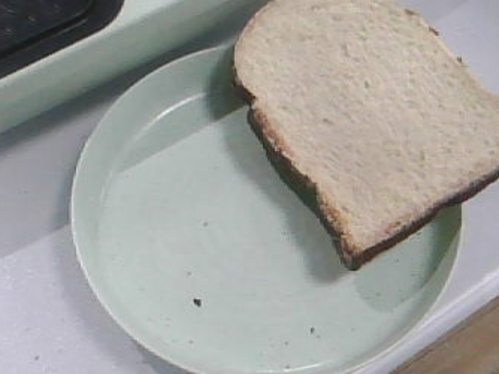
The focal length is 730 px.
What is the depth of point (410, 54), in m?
0.368
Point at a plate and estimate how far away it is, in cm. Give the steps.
Location: (205, 258)
Edges: (94, 132), (395, 343)
Size in the image = sqrt((395 - 94)^2 + (343 - 132)^2) = 368 px
Actual size: about 17.6 cm
Distance from the camera = focal length * actual size / size in the image = 730 * 17.6 / 368 = 34.9 cm
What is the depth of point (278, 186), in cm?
37.3
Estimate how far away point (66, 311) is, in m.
0.344
